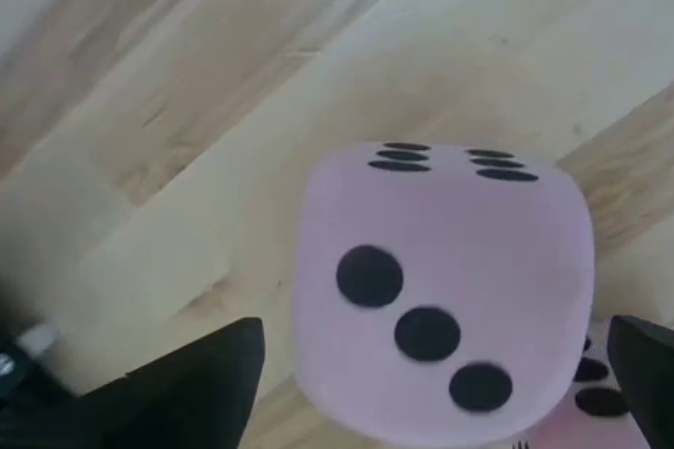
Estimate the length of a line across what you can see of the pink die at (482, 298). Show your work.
True size ~ 7.5 cm
Edges: (295, 286), (589, 306)
Size in pixels = sqrt((589 - 295)**2 + (306 - 286)**2) = 295 px
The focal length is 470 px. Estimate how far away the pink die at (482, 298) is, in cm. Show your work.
Depth = focal length * true size / size in pixels = 470 * 7.5 / 295 = 11.9 cm
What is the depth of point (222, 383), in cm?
8.6
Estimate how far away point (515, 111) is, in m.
0.18
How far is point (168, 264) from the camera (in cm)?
20.2
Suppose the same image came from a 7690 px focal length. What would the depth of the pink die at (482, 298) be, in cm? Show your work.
Depth = focal length * true size / size in pixels = 7690 * 7.5 / 295 = 195.5 cm
